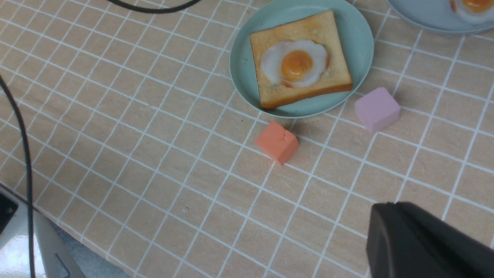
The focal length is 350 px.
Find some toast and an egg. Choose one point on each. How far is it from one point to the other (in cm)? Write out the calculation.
Toast: pixel (336, 77), depth ≈ 42.9 cm
Egg: pixel (295, 64), depth ≈ 43.8 cm
Gap across the image ≈ 5.2 cm
Depth gap = 43.8 - 42.9 = 0.9 cm
Straight-line distance = sqrt(gap across the image^2 + depth gap^2) = sqrt(5.2^2 + 0.9^2) = 5.3 cm
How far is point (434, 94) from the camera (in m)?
0.415
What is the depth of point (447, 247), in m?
0.086
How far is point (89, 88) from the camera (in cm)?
55.3
